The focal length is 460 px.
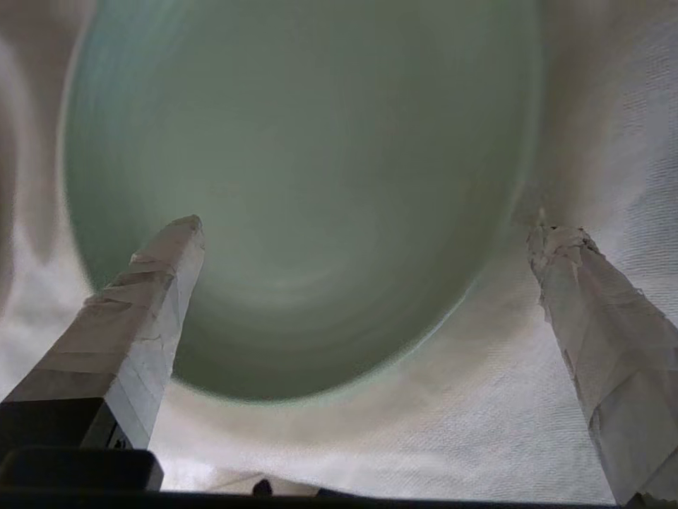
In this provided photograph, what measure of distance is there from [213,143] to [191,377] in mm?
93

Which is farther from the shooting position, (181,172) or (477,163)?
(181,172)

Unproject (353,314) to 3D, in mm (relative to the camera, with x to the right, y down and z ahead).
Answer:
(5, 20, 152)

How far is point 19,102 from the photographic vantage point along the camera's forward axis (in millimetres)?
247

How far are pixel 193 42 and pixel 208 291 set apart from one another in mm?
103

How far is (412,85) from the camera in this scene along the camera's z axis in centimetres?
14.3

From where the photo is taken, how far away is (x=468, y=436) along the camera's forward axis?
13.5 centimetres

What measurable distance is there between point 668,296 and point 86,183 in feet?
0.719

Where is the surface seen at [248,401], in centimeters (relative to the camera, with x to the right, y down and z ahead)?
(-3.2, 5.2, 16.0)

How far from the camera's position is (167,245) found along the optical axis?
109mm

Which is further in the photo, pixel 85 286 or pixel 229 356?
pixel 85 286

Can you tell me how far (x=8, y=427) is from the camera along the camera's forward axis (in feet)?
0.215

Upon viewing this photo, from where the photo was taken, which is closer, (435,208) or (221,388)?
(435,208)

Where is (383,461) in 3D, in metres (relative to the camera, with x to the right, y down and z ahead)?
(0.014, 0.068, 0.148)

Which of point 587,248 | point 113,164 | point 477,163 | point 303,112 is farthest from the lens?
point 113,164

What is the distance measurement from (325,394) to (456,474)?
4.7 centimetres

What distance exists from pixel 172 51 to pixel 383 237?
124mm

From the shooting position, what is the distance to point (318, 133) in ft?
0.529

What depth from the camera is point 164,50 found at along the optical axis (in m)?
0.190

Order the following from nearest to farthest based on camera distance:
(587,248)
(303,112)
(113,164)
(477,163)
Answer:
(587,248), (477,163), (303,112), (113,164)

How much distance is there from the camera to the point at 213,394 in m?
0.165

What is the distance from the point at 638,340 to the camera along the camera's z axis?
76mm

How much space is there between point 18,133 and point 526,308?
10.63 inches
